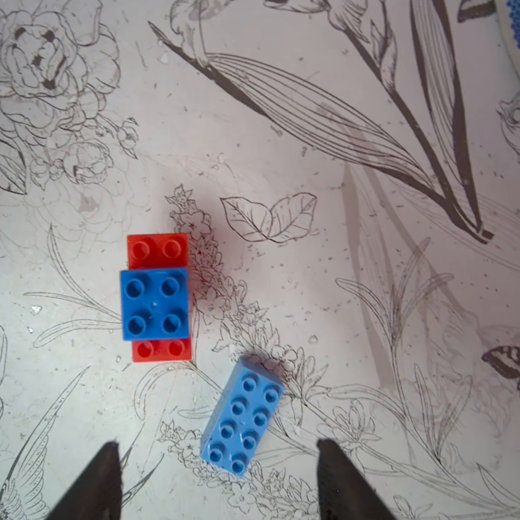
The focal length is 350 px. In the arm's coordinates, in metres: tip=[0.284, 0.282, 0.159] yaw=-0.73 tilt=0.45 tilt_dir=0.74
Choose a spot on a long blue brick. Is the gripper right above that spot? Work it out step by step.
Long blue brick: pixel (242, 416)
Where the gripper would land: (211, 336)
Error right in the picture: about 0.020 m
Error up in the picture: about -0.045 m
Picture right, in the arm's axes = (cos(yaw), sin(yaw)) = (cos(-0.73), sin(-0.73)) = (0.745, -0.667)
Picture up, in the arm's axes = (-sin(yaw), cos(yaw)) = (0.667, 0.745)
Move = error right * picture right + error up * picture up = 0.020 * (0.745, -0.667) + (-0.045) * (0.667, 0.745) = (-0.015, -0.047) m
Goal = tip + move = (0.284, 0.282) + (-0.015, -0.047) = (0.269, 0.235) m
Length of the move = sqrt((-0.015)^2 + (-0.047)^2) = 0.049 m
Lined up (within 0.02 m)? 0.049 >= 0.02, so no
